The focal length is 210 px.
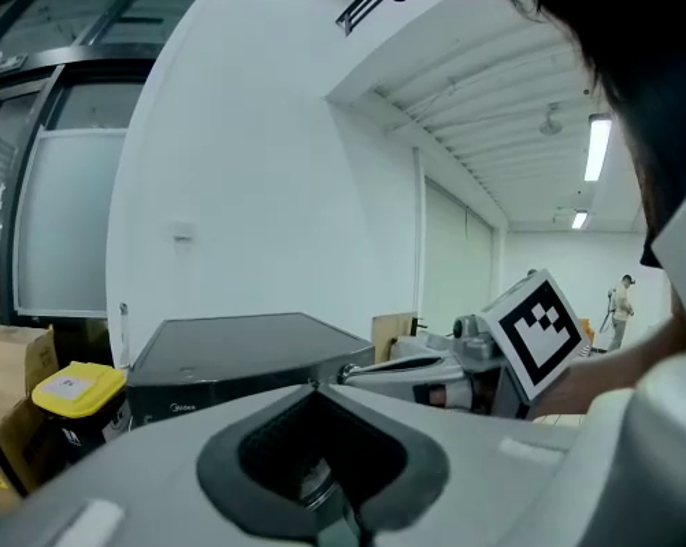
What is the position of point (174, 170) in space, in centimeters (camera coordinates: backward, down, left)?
(-74.9, -52.3, 79.5)

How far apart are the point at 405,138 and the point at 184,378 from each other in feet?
7.686

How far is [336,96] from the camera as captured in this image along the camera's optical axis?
1.264 m

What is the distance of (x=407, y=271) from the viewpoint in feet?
6.087

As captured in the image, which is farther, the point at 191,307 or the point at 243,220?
the point at 243,220

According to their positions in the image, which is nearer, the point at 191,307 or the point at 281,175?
the point at 191,307

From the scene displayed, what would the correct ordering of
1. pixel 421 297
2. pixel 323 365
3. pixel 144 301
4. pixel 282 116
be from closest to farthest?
pixel 323 365 → pixel 144 301 → pixel 282 116 → pixel 421 297

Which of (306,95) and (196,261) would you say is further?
(306,95)

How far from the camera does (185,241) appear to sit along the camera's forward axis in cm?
80.8

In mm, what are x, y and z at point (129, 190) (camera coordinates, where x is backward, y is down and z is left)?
(-618, -405, 957)

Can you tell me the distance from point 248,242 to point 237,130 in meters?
0.646

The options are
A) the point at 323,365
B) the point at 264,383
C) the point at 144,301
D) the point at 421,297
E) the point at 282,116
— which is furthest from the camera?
the point at 421,297

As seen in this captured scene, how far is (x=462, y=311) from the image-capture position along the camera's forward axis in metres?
3.097

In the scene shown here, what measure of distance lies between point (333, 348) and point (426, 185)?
241.9cm

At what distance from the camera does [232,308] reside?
0.953 metres

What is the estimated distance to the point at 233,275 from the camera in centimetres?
95.7

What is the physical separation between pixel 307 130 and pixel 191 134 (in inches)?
27.91

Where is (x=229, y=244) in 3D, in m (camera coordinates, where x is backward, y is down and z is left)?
(-0.940, -0.156, 0.569)

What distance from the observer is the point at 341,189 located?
4.483ft

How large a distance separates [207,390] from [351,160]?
1.564 metres

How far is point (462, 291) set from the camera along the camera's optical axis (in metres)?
3.036

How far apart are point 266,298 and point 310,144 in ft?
3.320

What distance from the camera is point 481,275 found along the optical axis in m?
3.653
